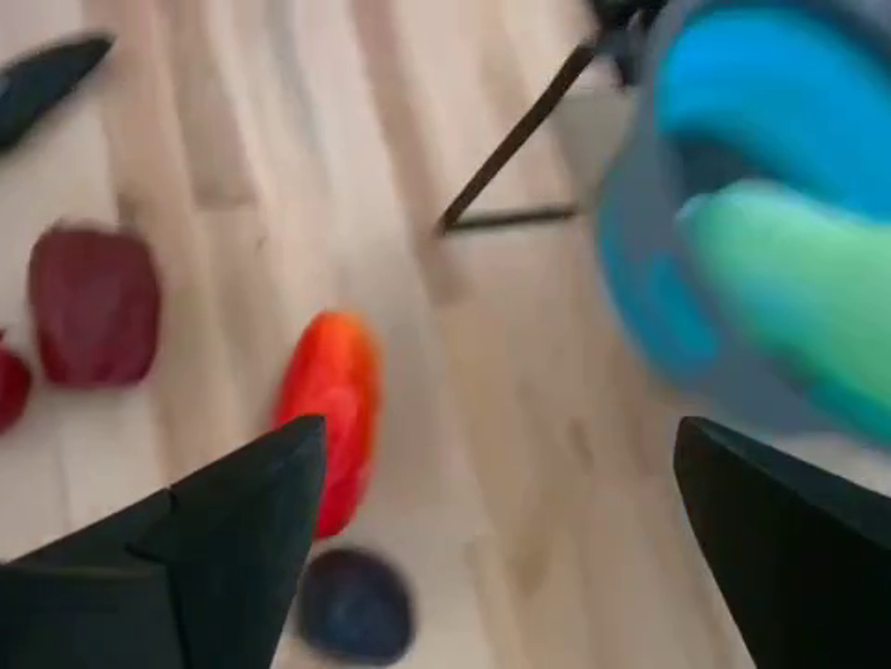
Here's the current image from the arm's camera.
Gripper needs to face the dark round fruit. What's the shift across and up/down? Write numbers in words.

left by six centimetres, down by sixteen centimetres

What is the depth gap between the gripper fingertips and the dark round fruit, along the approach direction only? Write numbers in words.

thirteen centimetres

